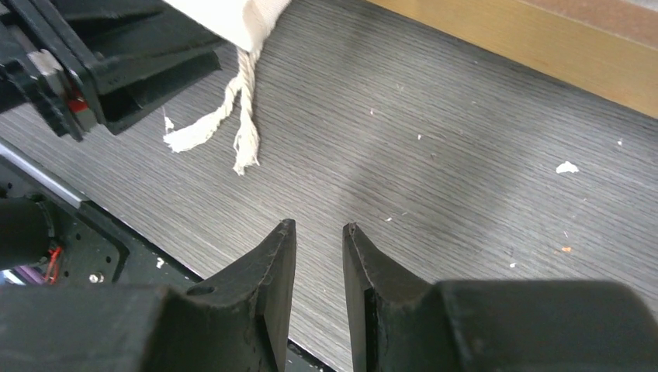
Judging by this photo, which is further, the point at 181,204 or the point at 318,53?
the point at 181,204

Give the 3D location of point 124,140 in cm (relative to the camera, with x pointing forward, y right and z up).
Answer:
(28.9, -17.4, 4.3)

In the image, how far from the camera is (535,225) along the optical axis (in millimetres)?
194

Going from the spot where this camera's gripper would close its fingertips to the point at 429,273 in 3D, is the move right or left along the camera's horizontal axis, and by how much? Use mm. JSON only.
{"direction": "right", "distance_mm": 70}

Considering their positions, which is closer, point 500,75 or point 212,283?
point 212,283

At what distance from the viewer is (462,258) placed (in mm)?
207

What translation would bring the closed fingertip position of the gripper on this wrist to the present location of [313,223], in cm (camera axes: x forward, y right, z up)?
(8.9, -0.6, -0.6)

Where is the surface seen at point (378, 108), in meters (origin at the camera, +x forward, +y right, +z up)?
(0.218, 0.034, 0.053)

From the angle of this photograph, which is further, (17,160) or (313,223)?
(17,160)

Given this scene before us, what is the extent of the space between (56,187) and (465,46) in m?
0.372

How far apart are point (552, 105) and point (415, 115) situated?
2.96 inches

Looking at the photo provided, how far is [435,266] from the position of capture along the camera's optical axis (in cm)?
21.3

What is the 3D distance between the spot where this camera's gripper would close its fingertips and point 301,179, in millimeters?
94

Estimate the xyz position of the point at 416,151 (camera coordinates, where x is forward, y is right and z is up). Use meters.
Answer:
(0.212, 0.058, 0.024)

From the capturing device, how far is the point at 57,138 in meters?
0.316

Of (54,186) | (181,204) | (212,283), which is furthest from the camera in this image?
(54,186)

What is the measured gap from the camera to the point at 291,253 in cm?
12.5

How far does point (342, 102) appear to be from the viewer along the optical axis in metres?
0.225

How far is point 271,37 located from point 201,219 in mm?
149

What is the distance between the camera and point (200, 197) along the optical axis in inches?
10.52

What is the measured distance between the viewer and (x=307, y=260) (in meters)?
0.241

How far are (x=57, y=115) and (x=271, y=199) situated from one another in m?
0.134

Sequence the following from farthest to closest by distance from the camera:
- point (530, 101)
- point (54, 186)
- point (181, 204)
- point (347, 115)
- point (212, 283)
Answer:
1. point (54, 186)
2. point (181, 204)
3. point (347, 115)
4. point (530, 101)
5. point (212, 283)

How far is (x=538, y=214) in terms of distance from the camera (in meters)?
0.193

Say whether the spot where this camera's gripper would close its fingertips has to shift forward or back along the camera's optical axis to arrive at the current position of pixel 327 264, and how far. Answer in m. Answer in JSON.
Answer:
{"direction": "forward", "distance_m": 0.087}

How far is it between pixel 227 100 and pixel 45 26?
125mm

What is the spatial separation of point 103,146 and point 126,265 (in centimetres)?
10.8
